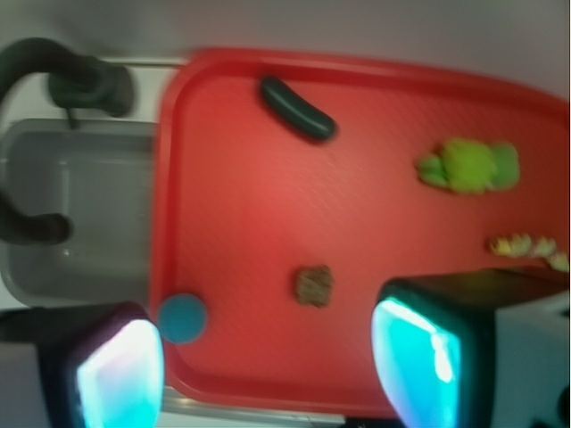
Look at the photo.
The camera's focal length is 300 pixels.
**What distance separates the surface at (289,213) from the surface at (311,83)? Measure in inches.**
That's roughly 4.1 inches.

**What distance is the surface at (289,213) from the camera at? Measure in inches.**
9.4 inches or so.

**the camera and the surface at (311,83) more than 5 inches apart?**
Yes

**The surface at (338,237) is how far from the camera? Measure in inches.**
The camera is 9.5 inches from the surface at (338,237).

**Find the distance between the surface at (391,233) and the camera. Measure in inches.**
About 9.5 inches.

